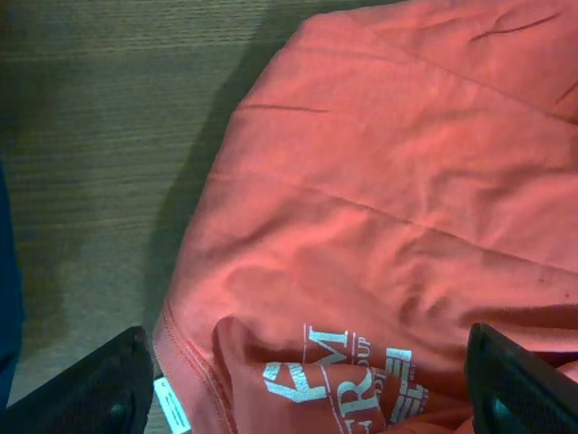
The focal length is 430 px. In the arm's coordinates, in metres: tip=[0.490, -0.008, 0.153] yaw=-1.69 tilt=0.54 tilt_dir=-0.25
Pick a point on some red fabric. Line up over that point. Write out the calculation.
Red fabric: pixel (445, 195)
Going straight down, the gripper lands at: (290, 275)
Offset right in the image ≈ 0.095 m
Offset up in the image ≈ 0.049 m
Image right, in the arm's axes = (cos(yaw), sin(yaw)) = (cos(-1.69), sin(-1.69)) = (-0.119, -0.993)
Image up, in the arm's axes = (-sin(yaw), cos(yaw)) = (0.993, -0.119)
Move = offset right × image right + offset up × image up = 0.095 × (-0.119, -0.993) + 0.049 × (0.993, -0.119) = (0.037, -0.100) m
Goal = tip + move = (0.490, -0.008) + (0.037, -0.100) = (0.527, -0.108) m
Distance to move = √(0.037² + (-0.100)²) = 0.107 m
Lined up before the move (within 0.02 m)? 0.107 ≥ 0.02, so no
